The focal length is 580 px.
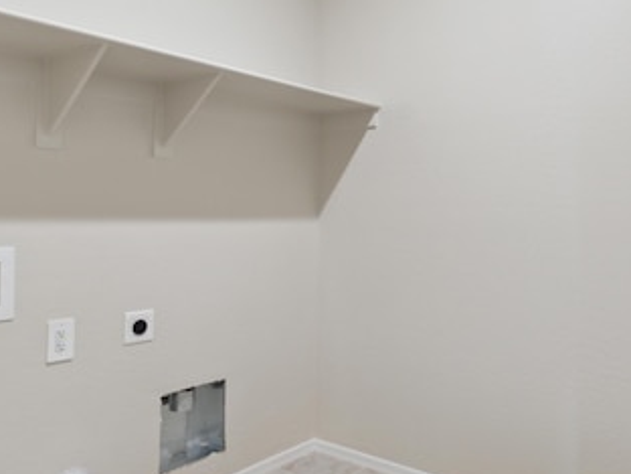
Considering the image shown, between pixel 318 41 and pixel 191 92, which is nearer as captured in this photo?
pixel 191 92

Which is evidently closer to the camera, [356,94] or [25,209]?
[25,209]

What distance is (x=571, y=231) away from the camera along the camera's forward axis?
1.94m

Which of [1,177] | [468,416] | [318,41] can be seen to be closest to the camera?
[1,177]

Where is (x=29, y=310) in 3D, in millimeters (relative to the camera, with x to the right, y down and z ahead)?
(-841, 219, 1894)

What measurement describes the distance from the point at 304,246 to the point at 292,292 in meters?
0.22

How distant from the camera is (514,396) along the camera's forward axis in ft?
6.93

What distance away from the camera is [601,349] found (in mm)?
1888

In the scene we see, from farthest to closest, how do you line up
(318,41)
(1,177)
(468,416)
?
1. (318,41)
2. (468,416)
3. (1,177)

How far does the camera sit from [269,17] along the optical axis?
255 centimetres

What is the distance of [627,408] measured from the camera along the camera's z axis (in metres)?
1.84

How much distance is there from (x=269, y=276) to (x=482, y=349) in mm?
952

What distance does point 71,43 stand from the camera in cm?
171

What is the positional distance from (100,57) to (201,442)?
1451 millimetres

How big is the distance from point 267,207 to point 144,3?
91 centimetres

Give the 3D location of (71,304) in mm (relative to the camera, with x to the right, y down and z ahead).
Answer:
(-757, 213, 1986)

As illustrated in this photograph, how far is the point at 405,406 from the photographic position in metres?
2.45

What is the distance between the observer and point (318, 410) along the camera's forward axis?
2.81m

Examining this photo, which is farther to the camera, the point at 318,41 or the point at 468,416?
the point at 318,41

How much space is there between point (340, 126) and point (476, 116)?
70 centimetres

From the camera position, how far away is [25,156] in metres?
1.87

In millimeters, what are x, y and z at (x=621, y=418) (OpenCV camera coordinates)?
(1030, 608, 1849)

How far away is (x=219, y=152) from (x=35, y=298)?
834 millimetres
